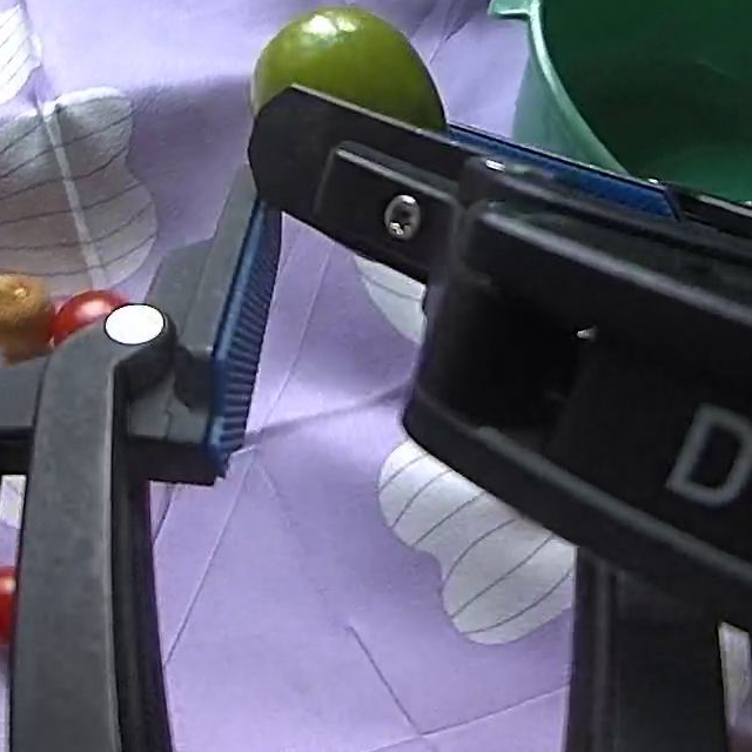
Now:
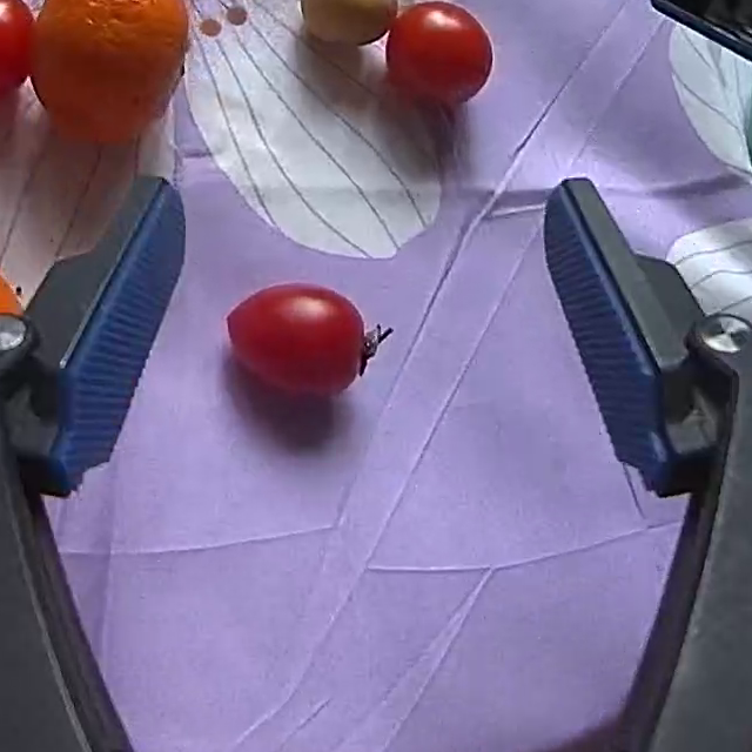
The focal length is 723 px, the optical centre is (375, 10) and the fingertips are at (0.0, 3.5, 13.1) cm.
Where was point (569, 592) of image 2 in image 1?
out of view
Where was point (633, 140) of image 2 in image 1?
[346, 347]
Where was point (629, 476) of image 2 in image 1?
[389, 688]
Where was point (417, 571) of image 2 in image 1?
out of view
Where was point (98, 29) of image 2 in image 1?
out of view
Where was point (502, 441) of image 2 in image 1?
[232, 674]
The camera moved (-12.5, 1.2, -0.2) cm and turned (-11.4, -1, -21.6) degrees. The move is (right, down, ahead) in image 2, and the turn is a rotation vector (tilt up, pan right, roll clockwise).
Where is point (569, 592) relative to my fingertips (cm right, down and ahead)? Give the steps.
In image 1: out of view, so can't triangulate
Depth by eye ≈ 13.0 cm
Right of the camera ≈ 4.8 cm
Down from the camera ≈ 14.4 cm
Offset = (right, down, depth) - fingertips = (4.8, 14.4, 13.0) - (0.0, 3.5, 13.1) = (4.8, 10.9, -0.1) cm
Between the fingers? no
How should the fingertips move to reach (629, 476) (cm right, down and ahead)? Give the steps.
In image 1: (389, 688)
Lens distortion: too large to triangulate
Depth by eye ≈ 16.4 cm
Right of the camera ≈ 7.2 cm
Down from the camera ≈ 13.2 cm
Offset = (right, down, depth) - fingertips = (7.2, 13.2, 16.4) - (0.0, 3.5, 13.1) = (7.2, 9.7, 3.3) cm
Between the fingers? no
